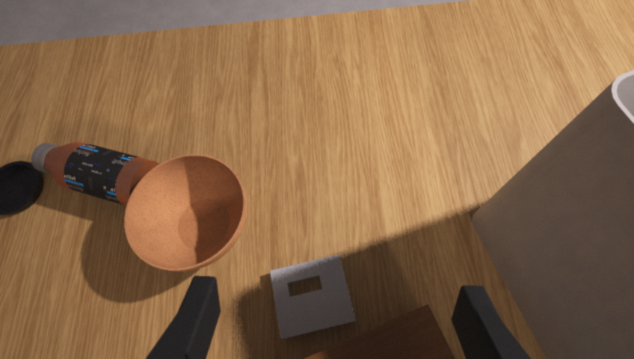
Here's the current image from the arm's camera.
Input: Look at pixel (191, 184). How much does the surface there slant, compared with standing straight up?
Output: 38 degrees
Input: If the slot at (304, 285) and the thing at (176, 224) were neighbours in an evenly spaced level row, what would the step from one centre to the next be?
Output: 0.116 m
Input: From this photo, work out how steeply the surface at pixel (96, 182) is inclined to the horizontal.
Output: 38 degrees
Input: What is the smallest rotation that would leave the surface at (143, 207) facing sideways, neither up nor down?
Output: 19 degrees
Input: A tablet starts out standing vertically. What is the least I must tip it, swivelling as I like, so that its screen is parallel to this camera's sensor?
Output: 66 degrees
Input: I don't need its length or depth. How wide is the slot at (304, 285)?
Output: 0.012 m
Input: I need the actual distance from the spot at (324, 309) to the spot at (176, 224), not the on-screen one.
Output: 0.163 m
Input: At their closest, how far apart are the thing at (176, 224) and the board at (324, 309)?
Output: 0.040 m
